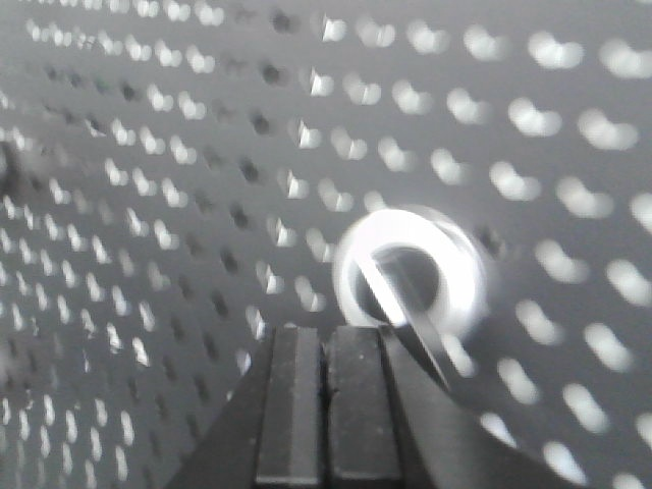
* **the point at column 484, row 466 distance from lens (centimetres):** 6.3
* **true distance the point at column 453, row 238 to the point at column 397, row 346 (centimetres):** 5.3
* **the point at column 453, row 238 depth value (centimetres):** 14.5
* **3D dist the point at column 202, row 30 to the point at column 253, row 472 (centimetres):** 16.0
